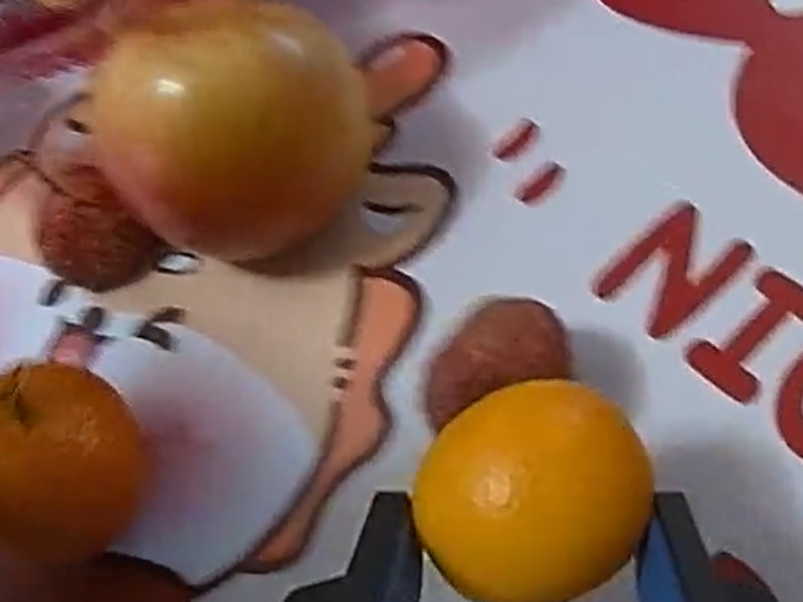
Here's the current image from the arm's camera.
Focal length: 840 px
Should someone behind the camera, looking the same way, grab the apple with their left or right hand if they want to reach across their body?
Right.
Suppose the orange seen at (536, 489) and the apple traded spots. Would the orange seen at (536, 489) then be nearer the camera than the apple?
No.
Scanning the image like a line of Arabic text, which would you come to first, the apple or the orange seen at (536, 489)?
The orange.
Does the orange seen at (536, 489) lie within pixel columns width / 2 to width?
Yes.
